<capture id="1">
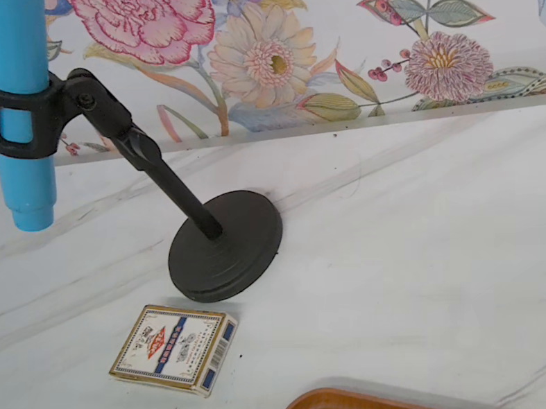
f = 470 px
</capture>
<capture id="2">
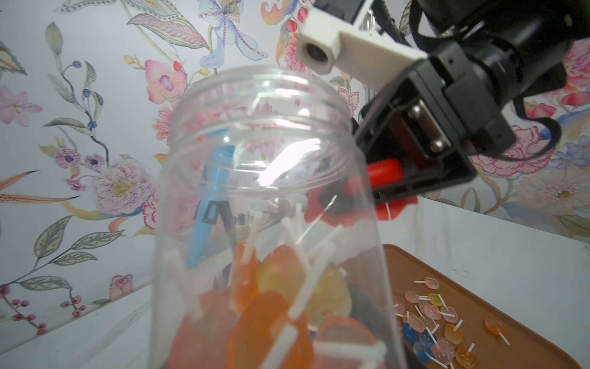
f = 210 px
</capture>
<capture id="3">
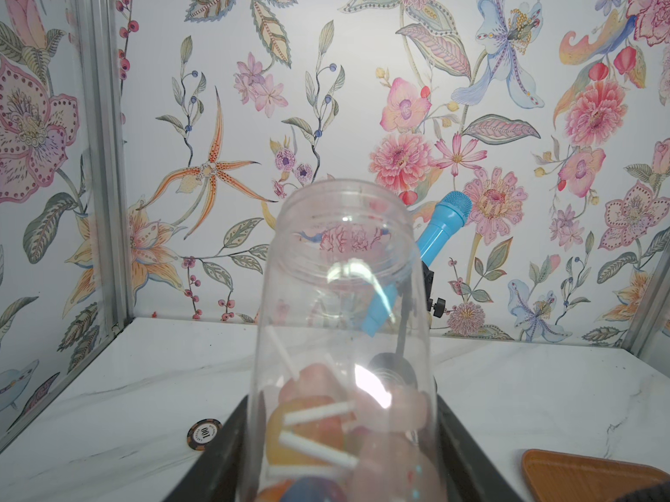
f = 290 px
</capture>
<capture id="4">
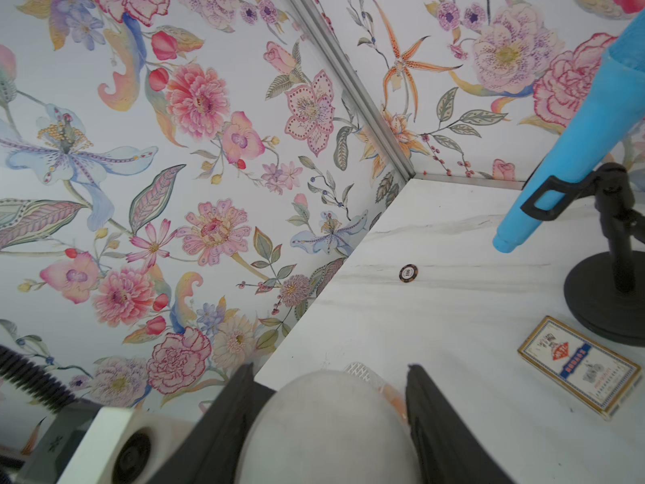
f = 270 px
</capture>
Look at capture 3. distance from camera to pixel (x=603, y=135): 582 mm
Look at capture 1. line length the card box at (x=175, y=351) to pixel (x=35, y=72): 211 mm
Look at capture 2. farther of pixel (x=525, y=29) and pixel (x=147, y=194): Pixel (x=147, y=194)
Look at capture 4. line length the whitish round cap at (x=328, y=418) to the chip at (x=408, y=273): 510 mm
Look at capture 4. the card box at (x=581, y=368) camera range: 293 mm
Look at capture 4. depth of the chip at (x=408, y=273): 558 mm
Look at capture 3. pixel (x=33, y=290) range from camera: 417 mm
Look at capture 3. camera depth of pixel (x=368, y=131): 538 mm
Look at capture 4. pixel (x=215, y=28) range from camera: 536 mm
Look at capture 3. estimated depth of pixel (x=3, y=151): 361 mm
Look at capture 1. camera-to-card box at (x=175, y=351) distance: 418 mm
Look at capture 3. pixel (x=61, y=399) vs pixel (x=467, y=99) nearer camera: Pixel (x=61, y=399)
